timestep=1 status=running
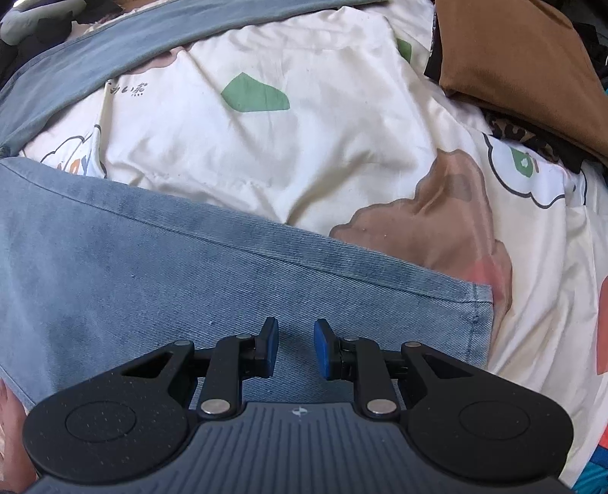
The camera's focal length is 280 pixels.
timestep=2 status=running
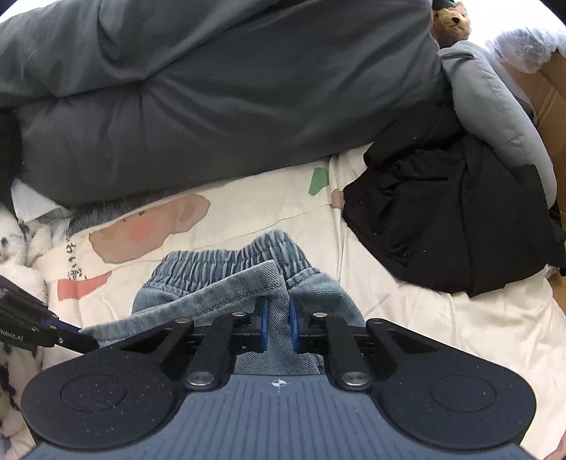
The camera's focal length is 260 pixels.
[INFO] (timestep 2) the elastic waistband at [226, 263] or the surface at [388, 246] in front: elastic waistband at [226, 263]
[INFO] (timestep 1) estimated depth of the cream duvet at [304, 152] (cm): 20.1
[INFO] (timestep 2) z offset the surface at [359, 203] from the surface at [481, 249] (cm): 9.9
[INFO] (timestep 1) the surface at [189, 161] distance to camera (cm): 20.9
